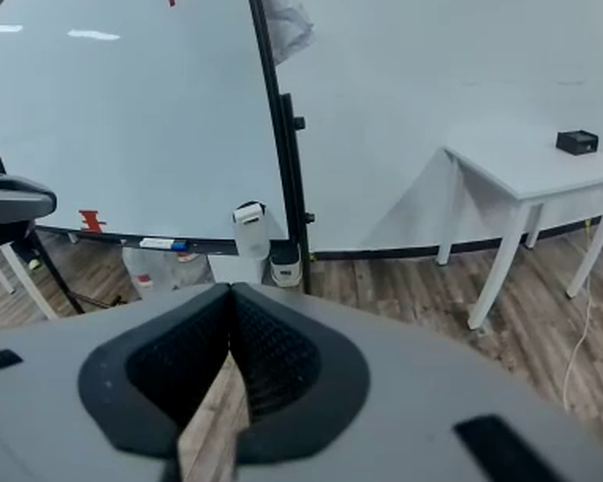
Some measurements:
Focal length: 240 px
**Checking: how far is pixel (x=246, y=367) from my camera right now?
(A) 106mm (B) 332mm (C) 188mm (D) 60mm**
A

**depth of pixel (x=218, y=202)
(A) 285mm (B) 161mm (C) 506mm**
C

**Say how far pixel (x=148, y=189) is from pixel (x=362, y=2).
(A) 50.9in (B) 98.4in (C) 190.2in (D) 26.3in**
A

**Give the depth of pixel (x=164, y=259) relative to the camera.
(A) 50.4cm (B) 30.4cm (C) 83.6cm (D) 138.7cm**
D

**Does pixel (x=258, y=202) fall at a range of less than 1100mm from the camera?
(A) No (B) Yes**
B

